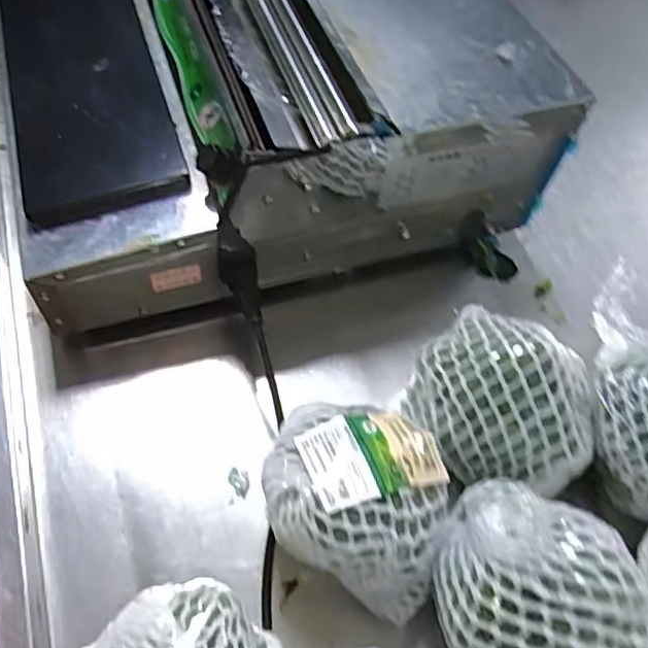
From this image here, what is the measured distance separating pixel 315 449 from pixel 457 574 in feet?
0.355

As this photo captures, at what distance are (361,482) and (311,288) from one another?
0.789ft

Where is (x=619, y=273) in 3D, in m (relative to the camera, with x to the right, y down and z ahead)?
(0.236, -0.041, 0.522)

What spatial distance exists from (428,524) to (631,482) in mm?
158

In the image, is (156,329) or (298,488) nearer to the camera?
(298,488)

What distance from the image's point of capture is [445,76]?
0.477m

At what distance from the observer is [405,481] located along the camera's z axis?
382mm

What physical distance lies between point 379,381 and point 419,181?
18.2 cm

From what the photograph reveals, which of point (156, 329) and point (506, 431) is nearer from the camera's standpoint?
point (506, 431)

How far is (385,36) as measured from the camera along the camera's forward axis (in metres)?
0.502

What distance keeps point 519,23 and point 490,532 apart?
1.321 ft

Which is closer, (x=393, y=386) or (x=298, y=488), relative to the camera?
(x=298, y=488)

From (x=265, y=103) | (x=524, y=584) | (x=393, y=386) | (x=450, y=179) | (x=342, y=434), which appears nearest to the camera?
(x=524, y=584)

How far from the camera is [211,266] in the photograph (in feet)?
1.581

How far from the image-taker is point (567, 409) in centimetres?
43.7

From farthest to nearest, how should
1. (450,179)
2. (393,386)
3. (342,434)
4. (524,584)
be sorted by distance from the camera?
(393,386), (450,179), (342,434), (524,584)

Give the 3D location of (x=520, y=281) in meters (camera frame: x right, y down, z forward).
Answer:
(0.182, -0.040, 0.598)

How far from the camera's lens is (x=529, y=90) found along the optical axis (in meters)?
0.474

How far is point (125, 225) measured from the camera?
1.466 ft

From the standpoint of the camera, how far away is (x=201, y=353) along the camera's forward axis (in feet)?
1.822

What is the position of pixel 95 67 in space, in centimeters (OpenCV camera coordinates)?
(-18.9, -21.2, 49.4)

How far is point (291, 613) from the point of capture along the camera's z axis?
0.433m

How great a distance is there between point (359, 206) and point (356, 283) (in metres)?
0.110
